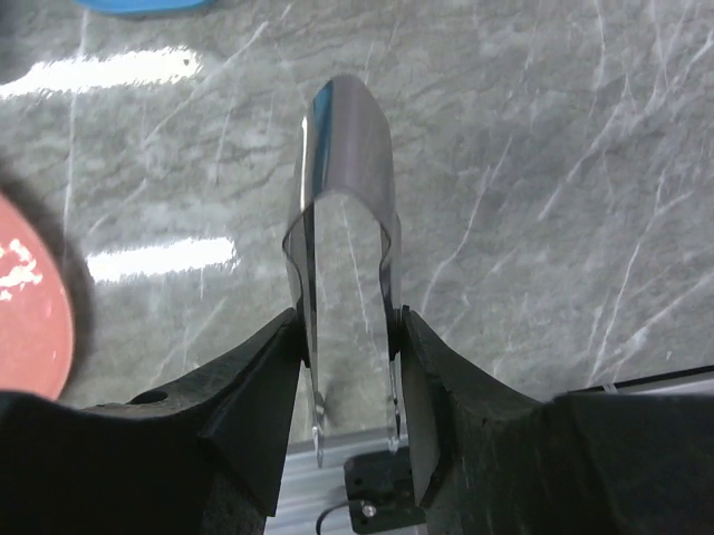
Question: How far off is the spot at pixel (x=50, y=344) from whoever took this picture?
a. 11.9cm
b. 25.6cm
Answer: b. 25.6cm

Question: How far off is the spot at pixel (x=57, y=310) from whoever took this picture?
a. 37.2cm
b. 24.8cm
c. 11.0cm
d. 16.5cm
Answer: b. 24.8cm

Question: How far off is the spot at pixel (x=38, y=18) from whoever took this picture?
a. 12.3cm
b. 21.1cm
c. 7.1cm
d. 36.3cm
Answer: b. 21.1cm

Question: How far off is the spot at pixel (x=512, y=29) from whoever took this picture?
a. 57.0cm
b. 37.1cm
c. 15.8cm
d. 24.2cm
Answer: d. 24.2cm

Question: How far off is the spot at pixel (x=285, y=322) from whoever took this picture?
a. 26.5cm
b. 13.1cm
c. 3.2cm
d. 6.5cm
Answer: b. 13.1cm

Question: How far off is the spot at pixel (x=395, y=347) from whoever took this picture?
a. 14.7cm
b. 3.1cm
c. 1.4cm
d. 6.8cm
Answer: a. 14.7cm

